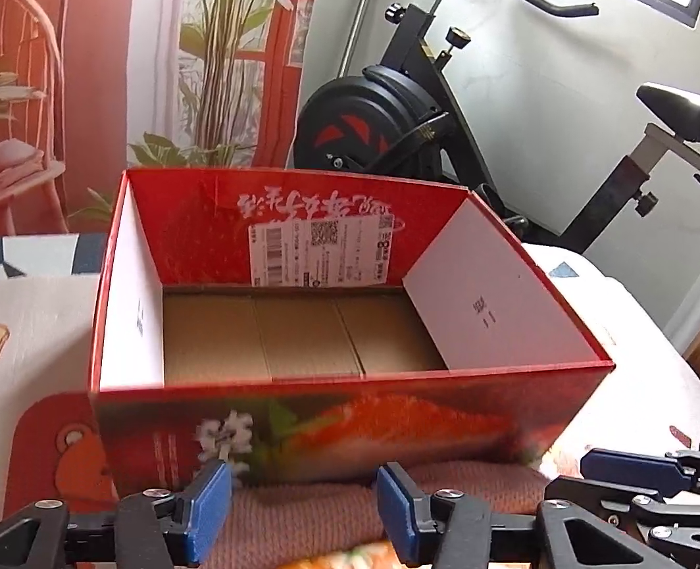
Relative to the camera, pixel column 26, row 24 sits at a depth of 521 millimeters.
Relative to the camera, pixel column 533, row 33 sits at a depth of 1115 millimeters.
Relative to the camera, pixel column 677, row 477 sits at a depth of 178 millimeters.
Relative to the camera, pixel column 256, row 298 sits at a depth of 448 millimeters.
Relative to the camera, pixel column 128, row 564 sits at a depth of 63 millimeters.
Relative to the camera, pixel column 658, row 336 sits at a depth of 590 millimeters.
